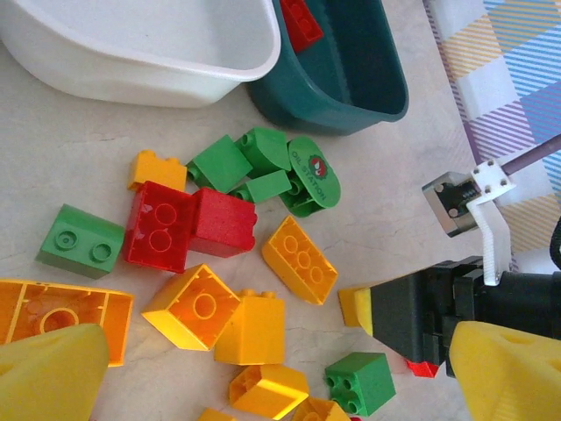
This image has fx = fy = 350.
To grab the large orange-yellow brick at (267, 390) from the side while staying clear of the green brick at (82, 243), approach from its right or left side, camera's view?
Right.
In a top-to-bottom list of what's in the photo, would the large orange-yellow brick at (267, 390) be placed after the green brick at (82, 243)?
Yes.
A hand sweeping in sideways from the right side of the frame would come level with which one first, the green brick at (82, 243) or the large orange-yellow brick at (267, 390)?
The large orange-yellow brick.
